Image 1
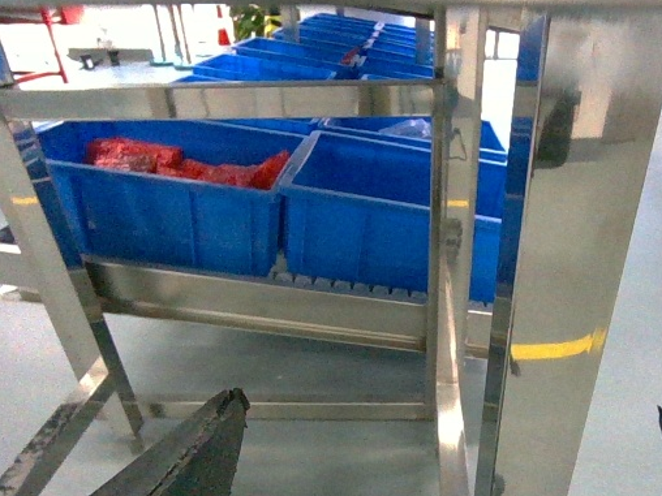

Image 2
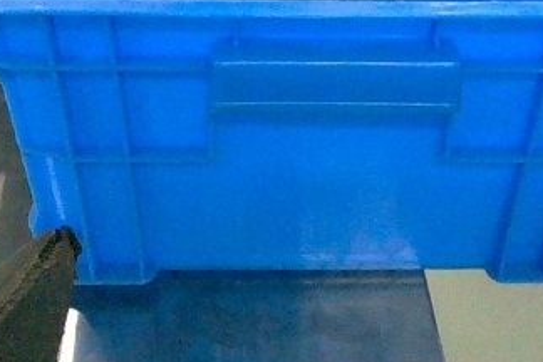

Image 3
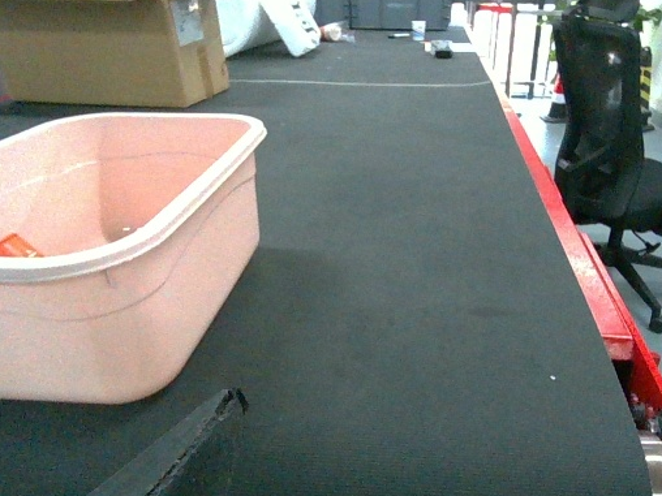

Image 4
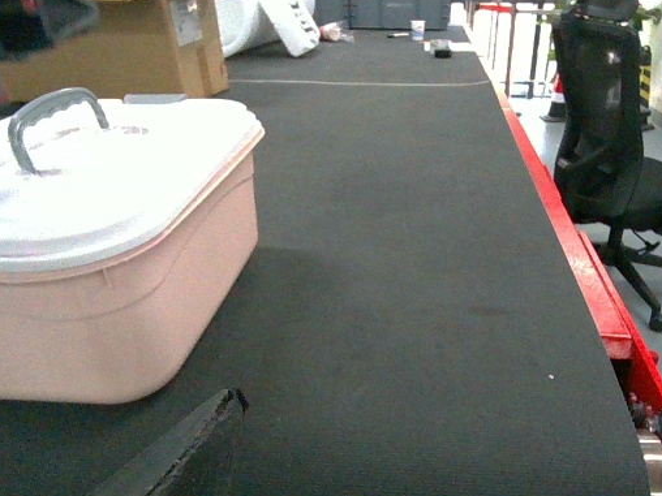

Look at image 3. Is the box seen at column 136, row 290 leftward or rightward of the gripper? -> Left.
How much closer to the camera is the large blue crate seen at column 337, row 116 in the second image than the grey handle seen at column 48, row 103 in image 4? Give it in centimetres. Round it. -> 9 centimeters.
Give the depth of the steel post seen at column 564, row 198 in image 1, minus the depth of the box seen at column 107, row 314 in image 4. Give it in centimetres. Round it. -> -17 centimeters.
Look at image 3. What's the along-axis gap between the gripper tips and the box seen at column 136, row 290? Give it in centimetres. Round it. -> About 21 centimeters.
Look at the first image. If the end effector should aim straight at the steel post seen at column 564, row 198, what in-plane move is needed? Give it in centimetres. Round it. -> Right by 4 centimeters, up by 1 centimeter.
